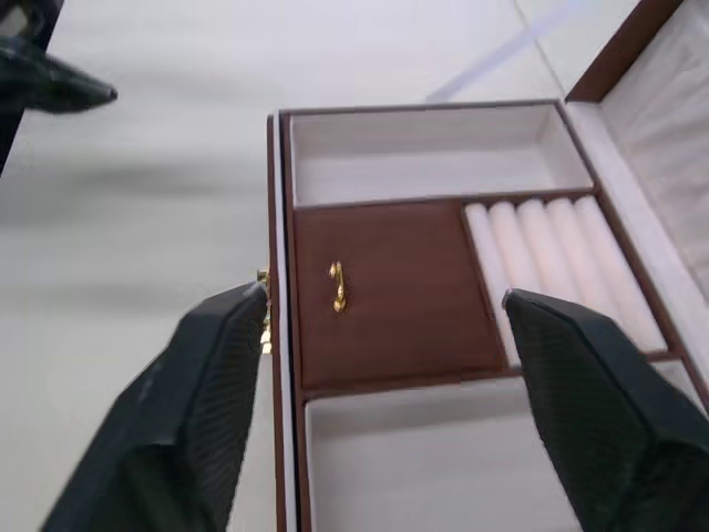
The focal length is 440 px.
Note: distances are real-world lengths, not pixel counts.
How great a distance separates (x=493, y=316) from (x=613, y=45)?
16.1 cm

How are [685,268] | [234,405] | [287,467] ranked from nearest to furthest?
[234,405] → [287,467] → [685,268]

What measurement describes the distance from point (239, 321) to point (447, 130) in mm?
196

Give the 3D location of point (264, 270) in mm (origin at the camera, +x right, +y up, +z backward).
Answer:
(-50, -3, -237)

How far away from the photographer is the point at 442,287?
173mm

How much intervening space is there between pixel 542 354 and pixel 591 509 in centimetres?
2.8

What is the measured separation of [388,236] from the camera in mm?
185

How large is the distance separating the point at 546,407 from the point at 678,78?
20.0cm

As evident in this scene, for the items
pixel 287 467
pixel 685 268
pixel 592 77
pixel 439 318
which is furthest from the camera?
pixel 592 77

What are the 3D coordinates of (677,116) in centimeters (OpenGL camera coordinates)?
(15.2, 7.0, -20.0)

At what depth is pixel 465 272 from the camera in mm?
178

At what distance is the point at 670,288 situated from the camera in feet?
0.604

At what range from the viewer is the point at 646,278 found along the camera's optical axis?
7.24 inches

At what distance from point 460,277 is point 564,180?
0.108 meters

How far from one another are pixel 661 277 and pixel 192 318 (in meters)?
0.198

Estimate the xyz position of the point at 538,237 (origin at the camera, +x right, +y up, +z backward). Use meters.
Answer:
(0.083, 0.012, -0.192)

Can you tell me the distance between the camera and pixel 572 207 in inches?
7.95

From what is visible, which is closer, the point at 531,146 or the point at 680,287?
the point at 680,287

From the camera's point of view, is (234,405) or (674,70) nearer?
(234,405)

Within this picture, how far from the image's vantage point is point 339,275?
0.565ft

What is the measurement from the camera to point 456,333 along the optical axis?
163 mm

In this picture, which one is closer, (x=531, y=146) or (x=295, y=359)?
(x=295, y=359)

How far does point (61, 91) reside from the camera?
0.492ft
